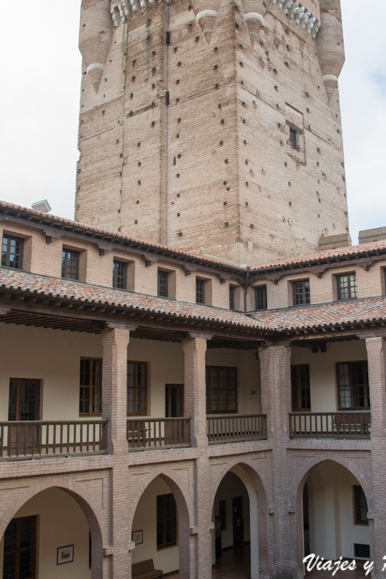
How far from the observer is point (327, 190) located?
117 ft

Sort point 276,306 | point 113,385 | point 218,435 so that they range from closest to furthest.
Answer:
point 113,385, point 218,435, point 276,306

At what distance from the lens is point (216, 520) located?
998 inches

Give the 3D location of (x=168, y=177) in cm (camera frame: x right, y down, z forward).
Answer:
(-119, -546, 3219)

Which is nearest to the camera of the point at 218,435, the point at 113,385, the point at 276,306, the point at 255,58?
the point at 113,385

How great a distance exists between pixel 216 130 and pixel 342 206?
402 inches

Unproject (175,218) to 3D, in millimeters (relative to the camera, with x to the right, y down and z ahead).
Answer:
(-833, -3359, 31450)

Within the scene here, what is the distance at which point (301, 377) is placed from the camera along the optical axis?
2456cm

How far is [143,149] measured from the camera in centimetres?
3307

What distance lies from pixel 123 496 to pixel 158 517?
246 inches

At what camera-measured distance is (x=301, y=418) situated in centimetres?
2281

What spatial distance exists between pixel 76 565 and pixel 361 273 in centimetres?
1288

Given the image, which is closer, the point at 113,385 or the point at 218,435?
the point at 113,385

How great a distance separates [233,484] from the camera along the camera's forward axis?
27.0 metres

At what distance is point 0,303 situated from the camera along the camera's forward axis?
14.3 meters

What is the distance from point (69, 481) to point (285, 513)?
8.73m

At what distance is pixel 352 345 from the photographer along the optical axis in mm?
23255

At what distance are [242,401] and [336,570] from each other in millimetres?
6541

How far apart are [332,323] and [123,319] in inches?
260

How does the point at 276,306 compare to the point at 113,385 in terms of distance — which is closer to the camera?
the point at 113,385

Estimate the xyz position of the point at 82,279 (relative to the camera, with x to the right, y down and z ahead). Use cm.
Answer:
(-327, -32, 1994)

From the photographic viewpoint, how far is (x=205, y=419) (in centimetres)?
1949

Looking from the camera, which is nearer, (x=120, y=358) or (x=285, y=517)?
(x=120, y=358)
